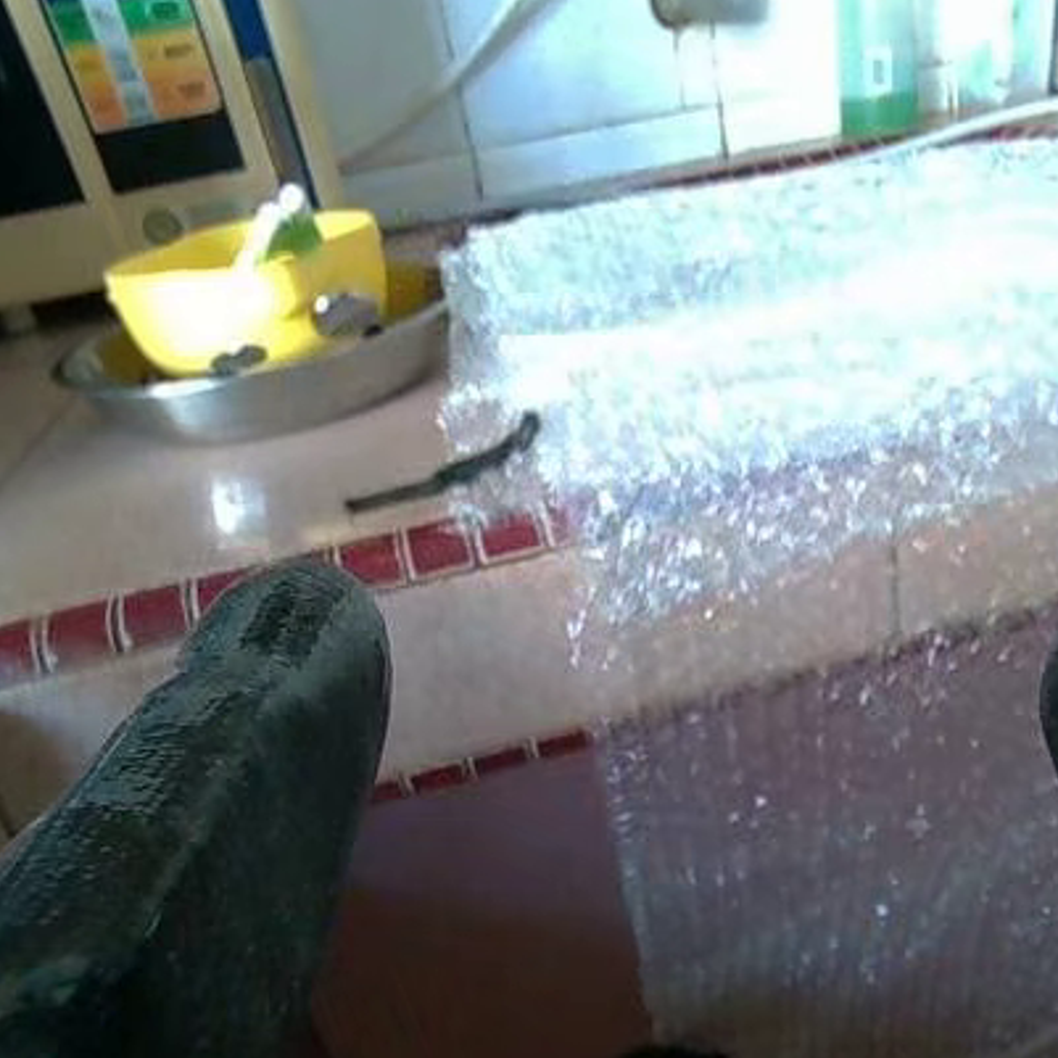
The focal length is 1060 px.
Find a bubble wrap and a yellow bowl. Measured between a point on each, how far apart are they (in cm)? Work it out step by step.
Bubble wrap: at (903, 357), depth ≈ 32.8 cm
Yellow bowl: at (188, 310), depth ≈ 39.3 cm
Offset across the image ≈ 25.3 cm
Depth offset = 39.3 - 32.8 = 6.5 cm
Straight-line distance = sqrt(offset across the image^2 + depth offset^2) = sqrt(25.3^2 + 6.5^2) = 26.1 cm
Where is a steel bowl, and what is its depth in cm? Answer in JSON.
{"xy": [265, 402], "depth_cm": 38.7}
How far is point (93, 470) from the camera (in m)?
0.40
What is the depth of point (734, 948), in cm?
42.7
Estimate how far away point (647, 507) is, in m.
0.30
